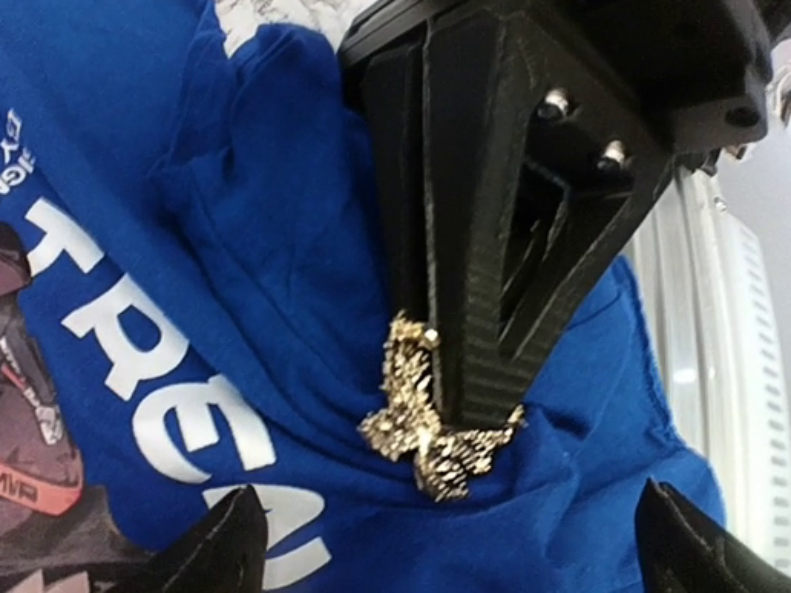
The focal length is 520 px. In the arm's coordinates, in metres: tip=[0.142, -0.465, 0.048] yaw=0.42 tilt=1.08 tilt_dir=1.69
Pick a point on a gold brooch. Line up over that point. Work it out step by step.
Gold brooch: at (448, 455)
Where the gripper would land: (392, 525)
Offset right in the image ≈ -0.001 m
Offset up in the image ≈ 0.012 m
Image right, in the arm's axes = (cos(yaw), sin(yaw)) = (cos(0.42), sin(0.42)) = (0.913, 0.408)
Image up, in the arm's axes = (-sin(yaw), cos(yaw)) = (-0.408, 0.913)
Move = offset right · image right + offset up · image up = -0.001 · (0.913, 0.408) + 0.012 · (-0.408, 0.913) = (-0.006, 0.011) m
New position = tip + move = (0.142, -0.465) + (-0.006, 0.011) = (0.136, -0.454) m
Length of the move = √((-0.006)² + 0.011²) = 0.013 m
Lined up already (within 0.02 m)? 0.013 < 0.02, so yes
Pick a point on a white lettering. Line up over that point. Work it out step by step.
White lettering: at (132, 363)
Where the gripper would land: (392, 525)
Offset right in the image ≈ -0.068 m
Offset up in the image ≈ 0.031 m
Image right, in the arm's axes = (cos(yaw), sin(yaw)) = (cos(0.42), sin(0.42)) = (0.913, 0.408)
Image up, in the arm's axes = (-sin(yaw), cos(yaw)) = (-0.408, 0.913)
Move = offset right · image right + offset up · image up = -0.068 · (0.913, 0.408) + 0.031 · (-0.408, 0.913) = (-0.075, 0.001) m
New position = tip + move = (0.142, -0.465) + (-0.075, 0.001) = (0.067, -0.464) m
Length of the move = √((-0.075)² + 0.001²) = 0.075 m
Lined up already (within 0.02 m)? 0.075 ≥ 0.02, so no
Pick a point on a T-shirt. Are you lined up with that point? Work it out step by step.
T-shirt: at (169, 305)
Where the gripper would land: (392, 525)
Offset right in the image ≈ -0.062 m
Offset up in the image ≈ 0.047 m
Image right, in the arm's axes = (cos(yaw), sin(yaw)) = (cos(0.42), sin(0.42)) = (0.913, 0.408)
Image up, in the arm's axes = (-sin(yaw), cos(yaw)) = (-0.408, 0.913)
Move = offset right · image right + offset up · image up = -0.062 · (0.913, 0.408) + 0.047 · (-0.408, 0.913) = (-0.076, 0.018) m
New position = tip + move = (0.142, -0.465) + (-0.076, 0.018) = (0.066, -0.447) m
Length of the move = √((-0.076)² + 0.018²) = 0.078 m
Lined up (within 0.02 m)? 0.078 ≥ 0.02, so no
